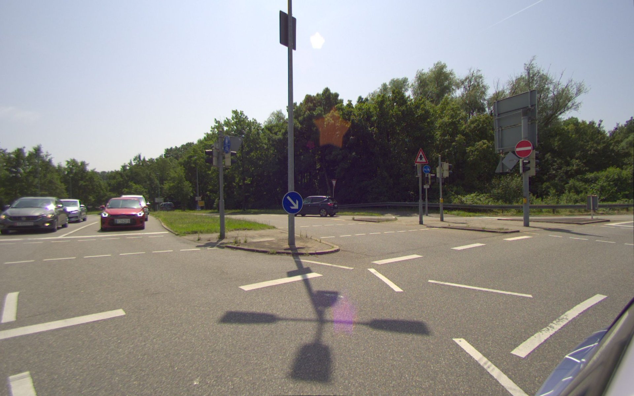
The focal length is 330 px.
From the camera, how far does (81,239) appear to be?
35.8ft

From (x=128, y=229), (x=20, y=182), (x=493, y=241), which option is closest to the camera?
(x=493, y=241)

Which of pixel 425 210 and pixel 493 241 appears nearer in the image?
pixel 493 241

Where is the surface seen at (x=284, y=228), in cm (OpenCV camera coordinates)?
(-121, 140, 1400)

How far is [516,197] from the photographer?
3135 centimetres

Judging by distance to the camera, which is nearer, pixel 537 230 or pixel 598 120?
pixel 537 230

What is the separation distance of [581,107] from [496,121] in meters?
35.3

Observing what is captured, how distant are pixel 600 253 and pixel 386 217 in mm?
13899

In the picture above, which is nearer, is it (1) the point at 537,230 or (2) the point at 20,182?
(1) the point at 537,230

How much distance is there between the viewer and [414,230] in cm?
1276

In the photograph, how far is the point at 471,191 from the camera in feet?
107

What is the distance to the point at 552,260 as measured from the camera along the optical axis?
721 centimetres

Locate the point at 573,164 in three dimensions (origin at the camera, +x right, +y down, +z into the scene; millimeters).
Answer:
(29880, -3236, 37630)

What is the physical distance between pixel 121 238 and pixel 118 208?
154 inches

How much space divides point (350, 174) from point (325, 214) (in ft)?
40.6

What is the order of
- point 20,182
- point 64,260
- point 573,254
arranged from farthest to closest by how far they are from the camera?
point 20,182, point 573,254, point 64,260

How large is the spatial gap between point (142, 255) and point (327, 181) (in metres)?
29.9

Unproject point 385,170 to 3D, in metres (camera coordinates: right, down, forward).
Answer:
(6.92, -2.22, 31.28)

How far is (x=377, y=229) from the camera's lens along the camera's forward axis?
13.3 meters

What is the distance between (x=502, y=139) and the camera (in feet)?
52.4

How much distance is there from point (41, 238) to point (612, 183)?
43.6 m

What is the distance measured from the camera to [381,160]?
3041 centimetres

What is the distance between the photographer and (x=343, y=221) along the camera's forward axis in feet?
58.8
